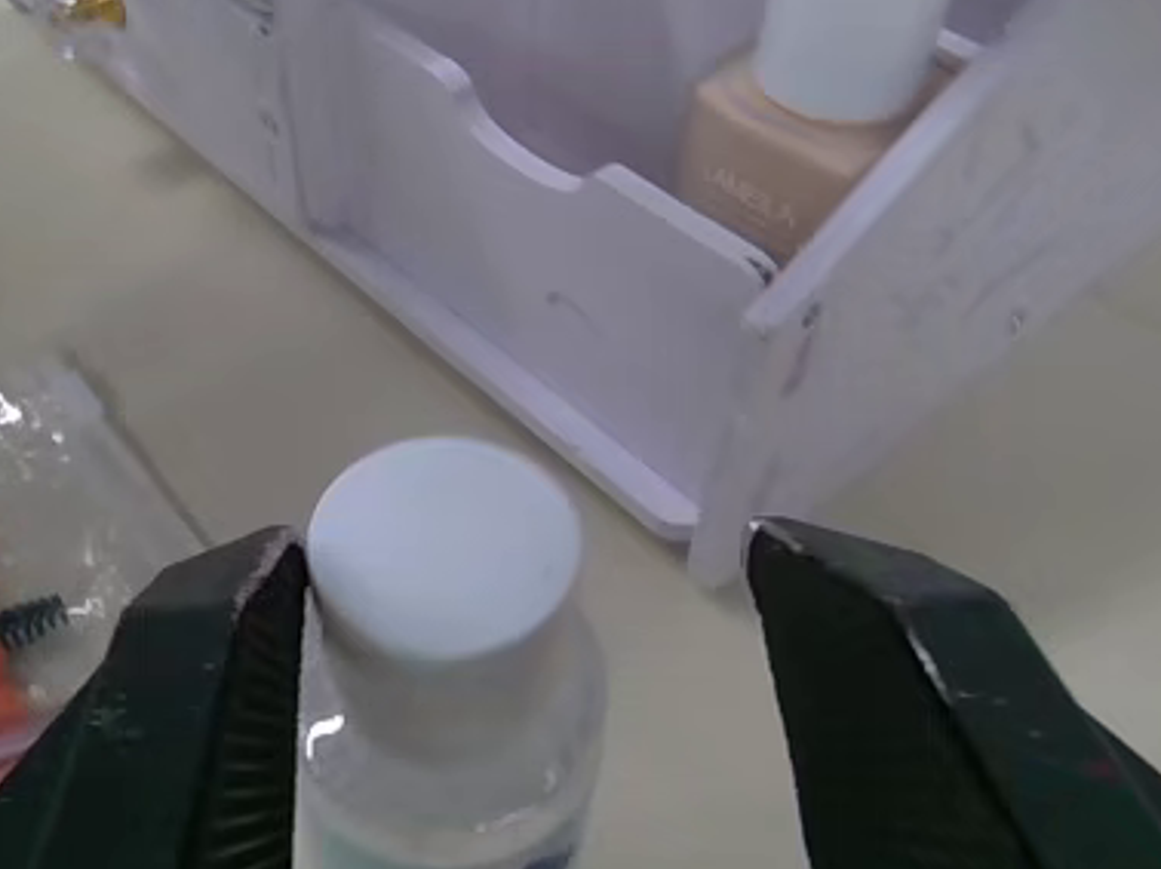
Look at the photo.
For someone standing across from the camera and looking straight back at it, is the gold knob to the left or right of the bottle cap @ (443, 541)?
Right.
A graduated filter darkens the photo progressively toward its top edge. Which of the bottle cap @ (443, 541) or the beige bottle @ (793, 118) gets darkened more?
The beige bottle.
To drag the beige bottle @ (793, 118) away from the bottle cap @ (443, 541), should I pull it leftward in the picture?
No.
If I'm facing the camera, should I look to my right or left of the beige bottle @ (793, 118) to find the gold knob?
Right.
